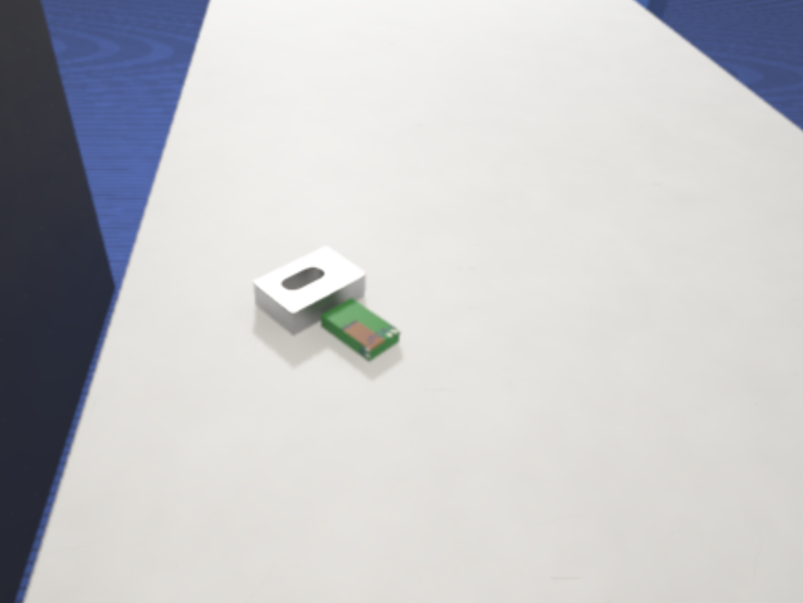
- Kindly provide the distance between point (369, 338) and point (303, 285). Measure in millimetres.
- about 87 millimeters
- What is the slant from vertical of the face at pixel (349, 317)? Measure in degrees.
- about 90°
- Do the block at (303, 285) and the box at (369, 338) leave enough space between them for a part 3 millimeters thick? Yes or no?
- yes
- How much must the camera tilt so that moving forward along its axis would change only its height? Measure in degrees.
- about 51°
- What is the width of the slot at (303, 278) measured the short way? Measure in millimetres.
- about 21 millimeters
